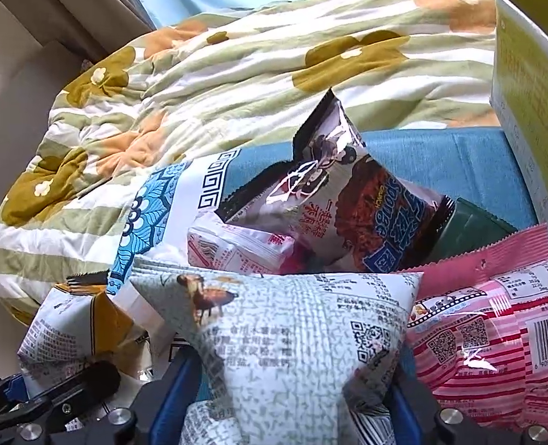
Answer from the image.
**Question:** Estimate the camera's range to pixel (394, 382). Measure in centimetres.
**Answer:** 8.3 cm.

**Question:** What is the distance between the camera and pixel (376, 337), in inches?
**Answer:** 3.2 in.

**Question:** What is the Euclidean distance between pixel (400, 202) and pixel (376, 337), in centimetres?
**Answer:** 11.3 cm.

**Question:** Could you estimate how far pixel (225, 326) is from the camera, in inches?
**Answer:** 3.2 in.

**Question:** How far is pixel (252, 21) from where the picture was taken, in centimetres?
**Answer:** 85.8 cm.

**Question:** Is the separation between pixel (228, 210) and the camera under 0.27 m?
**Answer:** Yes.

